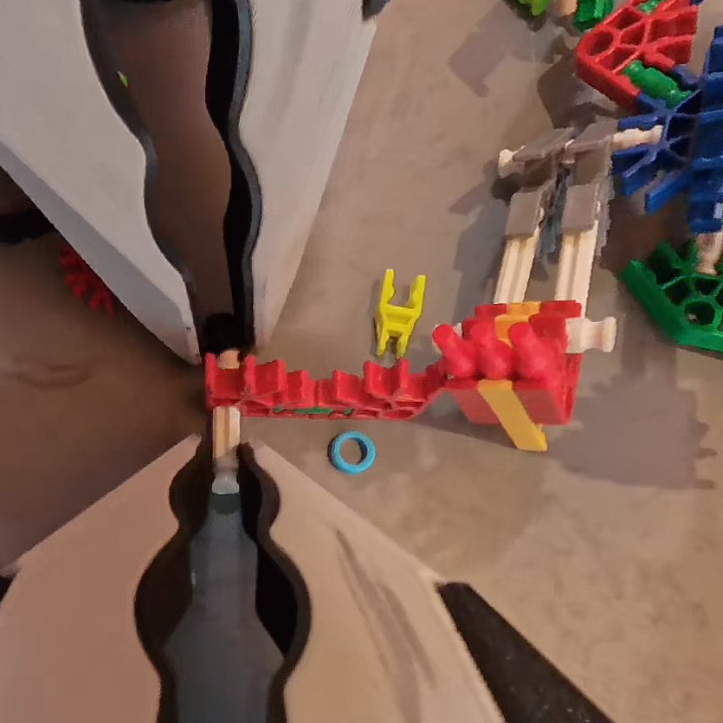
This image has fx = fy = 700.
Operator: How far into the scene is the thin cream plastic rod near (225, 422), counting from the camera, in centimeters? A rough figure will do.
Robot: Around 14 centimeters.
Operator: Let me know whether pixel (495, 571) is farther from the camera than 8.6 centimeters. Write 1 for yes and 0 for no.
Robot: 1
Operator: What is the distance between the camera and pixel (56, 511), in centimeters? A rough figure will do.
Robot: It's 14 centimeters away.
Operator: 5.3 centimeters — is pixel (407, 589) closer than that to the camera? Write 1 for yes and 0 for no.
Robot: 0
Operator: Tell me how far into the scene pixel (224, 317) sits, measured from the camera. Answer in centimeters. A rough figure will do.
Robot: I'd say 16 centimeters.
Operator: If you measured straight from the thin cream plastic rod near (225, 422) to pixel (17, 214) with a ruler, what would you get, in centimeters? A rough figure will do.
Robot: I get 7 centimeters.
